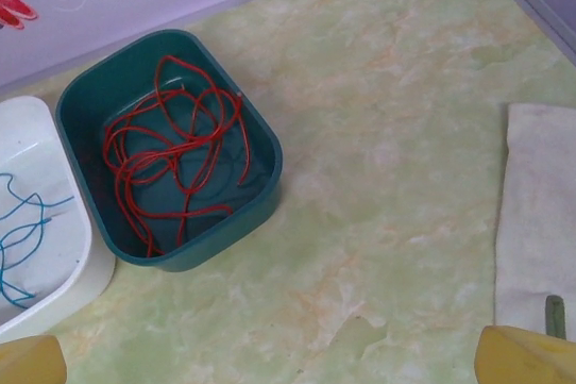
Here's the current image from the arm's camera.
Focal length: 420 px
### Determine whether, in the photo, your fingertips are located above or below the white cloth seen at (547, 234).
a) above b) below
b) below

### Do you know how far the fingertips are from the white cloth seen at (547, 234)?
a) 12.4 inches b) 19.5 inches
a) 12.4 inches

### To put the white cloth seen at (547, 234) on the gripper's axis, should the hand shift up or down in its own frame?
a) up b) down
b) down

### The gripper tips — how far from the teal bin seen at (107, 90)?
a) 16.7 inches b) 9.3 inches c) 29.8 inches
a) 16.7 inches

